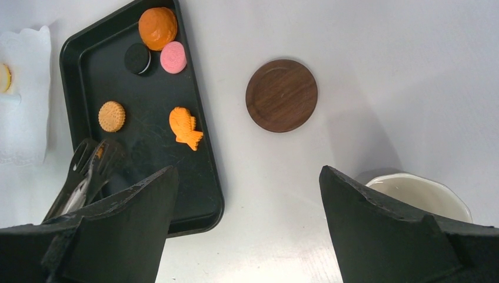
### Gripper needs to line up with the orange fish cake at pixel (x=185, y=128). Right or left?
left

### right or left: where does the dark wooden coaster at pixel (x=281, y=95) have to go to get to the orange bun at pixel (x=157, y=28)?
left

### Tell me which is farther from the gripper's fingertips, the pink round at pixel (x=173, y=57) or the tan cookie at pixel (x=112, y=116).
the tan cookie

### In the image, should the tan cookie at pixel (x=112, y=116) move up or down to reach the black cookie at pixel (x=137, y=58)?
up

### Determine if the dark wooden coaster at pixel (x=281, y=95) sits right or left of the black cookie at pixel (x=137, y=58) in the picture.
right

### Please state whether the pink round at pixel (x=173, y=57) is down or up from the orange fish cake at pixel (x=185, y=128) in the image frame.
up

